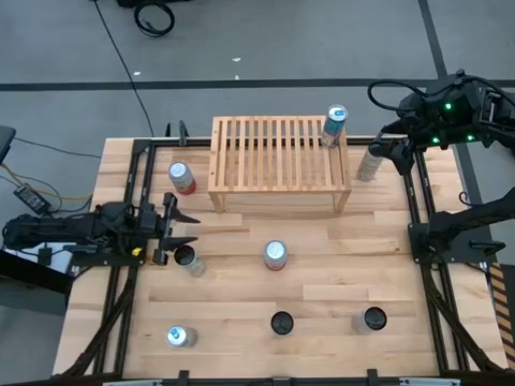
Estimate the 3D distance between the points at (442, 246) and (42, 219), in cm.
105.3
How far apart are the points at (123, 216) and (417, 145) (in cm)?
65.8
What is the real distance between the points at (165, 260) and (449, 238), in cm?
74.2
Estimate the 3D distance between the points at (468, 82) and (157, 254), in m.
0.721
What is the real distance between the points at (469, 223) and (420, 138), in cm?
33.1
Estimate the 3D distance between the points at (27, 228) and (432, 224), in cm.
104.1
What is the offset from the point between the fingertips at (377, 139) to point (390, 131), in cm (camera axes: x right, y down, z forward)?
3.0, -1.9, 0.5
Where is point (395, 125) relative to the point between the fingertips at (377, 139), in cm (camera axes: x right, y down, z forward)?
3.6, -2.8, -1.1
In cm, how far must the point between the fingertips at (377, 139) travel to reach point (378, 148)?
4.9
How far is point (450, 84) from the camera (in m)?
0.547
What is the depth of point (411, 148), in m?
0.650
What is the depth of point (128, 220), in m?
0.817
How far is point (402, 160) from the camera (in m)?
0.621
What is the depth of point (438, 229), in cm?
89.4
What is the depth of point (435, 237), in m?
0.915
